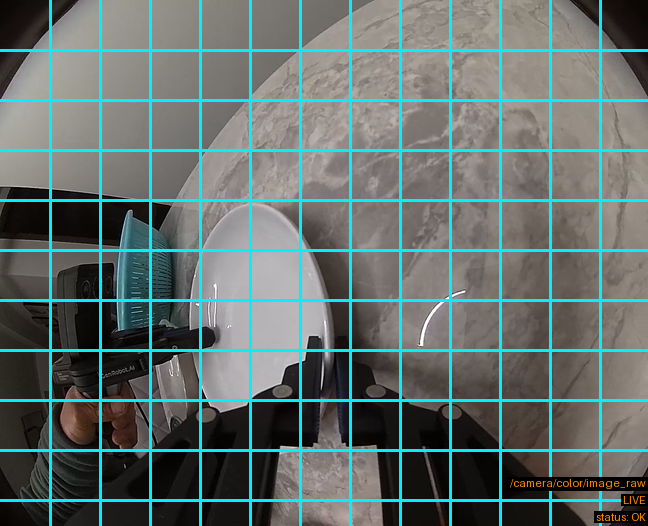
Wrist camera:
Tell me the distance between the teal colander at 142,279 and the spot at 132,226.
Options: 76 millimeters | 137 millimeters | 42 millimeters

76 millimeters

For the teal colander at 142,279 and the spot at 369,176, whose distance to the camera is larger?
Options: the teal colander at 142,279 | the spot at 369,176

the teal colander at 142,279

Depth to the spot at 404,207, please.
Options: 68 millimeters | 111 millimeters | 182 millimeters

111 millimeters

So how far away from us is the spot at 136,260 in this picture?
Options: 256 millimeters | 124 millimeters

256 millimeters

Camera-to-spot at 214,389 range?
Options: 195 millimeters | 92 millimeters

195 millimeters

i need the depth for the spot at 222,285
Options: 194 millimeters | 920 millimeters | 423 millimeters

194 millimeters

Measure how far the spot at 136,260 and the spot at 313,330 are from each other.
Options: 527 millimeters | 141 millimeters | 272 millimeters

272 millimeters

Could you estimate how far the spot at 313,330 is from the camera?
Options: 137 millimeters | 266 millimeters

137 millimeters

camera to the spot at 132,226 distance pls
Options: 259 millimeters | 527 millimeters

259 millimeters

